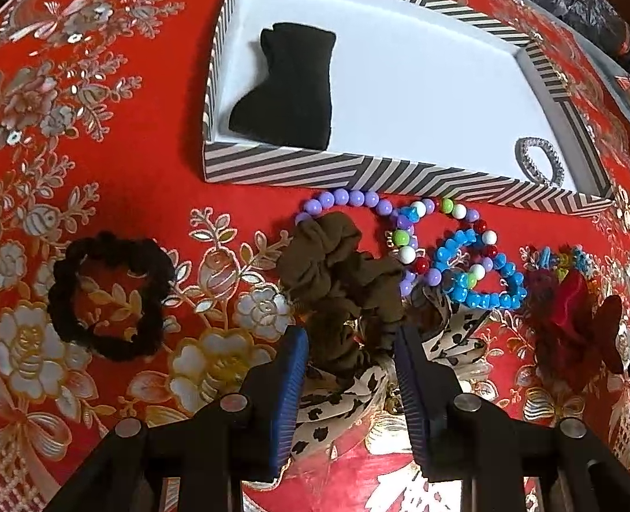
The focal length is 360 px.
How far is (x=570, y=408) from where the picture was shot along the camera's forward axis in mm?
189

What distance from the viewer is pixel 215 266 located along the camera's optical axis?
17.2 cm

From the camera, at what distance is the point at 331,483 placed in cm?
14.7

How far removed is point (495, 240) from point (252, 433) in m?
0.186

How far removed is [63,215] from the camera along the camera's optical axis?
6.27 inches

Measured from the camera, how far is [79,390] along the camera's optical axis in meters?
0.134

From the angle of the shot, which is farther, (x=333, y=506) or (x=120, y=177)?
(x=120, y=177)

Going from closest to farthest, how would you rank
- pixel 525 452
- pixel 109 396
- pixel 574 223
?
1. pixel 525 452
2. pixel 109 396
3. pixel 574 223

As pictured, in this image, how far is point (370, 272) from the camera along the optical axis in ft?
0.502

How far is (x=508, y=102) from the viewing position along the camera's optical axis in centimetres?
28.4

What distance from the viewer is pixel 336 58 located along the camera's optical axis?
0.790 ft

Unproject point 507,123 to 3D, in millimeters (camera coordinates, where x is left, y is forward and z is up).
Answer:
(-171, 269, 119)

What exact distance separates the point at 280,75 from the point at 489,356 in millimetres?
204

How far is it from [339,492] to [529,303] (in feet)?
0.562

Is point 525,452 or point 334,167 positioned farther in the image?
point 334,167

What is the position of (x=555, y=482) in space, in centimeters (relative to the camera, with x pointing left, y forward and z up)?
(-4.8, 5.0, -4.8)

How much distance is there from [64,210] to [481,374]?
0.255m
